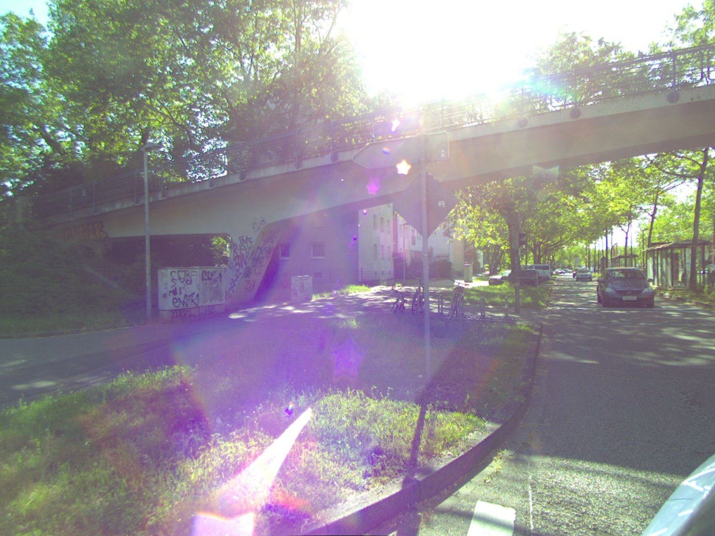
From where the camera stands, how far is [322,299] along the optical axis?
63.2 ft

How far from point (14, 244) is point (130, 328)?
26.9ft

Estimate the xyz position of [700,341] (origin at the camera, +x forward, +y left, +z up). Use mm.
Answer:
(9281, -6950, -1431)

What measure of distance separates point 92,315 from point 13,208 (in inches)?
433

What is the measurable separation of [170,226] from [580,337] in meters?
14.6

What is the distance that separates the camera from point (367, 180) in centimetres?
1461

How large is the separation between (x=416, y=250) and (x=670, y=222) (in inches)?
1732

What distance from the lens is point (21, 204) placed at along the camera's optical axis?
1627cm

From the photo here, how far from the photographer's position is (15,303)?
11648mm

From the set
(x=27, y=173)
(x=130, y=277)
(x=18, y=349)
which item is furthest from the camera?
(x=27, y=173)

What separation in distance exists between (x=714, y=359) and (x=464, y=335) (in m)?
3.96

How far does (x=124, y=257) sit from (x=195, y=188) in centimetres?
898

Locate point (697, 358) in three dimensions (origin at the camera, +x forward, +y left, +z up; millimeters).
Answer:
(7664, -5687, -1448)

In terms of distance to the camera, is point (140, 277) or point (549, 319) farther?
point (140, 277)

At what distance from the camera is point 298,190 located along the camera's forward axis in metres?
15.4

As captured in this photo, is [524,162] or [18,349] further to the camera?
[524,162]

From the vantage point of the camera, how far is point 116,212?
17463mm

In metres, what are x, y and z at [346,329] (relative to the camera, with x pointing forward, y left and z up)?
(9.71, 0.24, -1.29)

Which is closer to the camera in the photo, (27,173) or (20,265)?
(20,265)

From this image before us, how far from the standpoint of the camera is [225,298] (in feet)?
45.1

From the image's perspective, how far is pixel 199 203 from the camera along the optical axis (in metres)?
16.8

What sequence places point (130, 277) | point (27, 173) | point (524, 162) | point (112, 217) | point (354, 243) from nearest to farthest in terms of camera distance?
point (524, 162) < point (130, 277) < point (112, 217) < point (27, 173) < point (354, 243)

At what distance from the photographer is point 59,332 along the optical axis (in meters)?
9.70
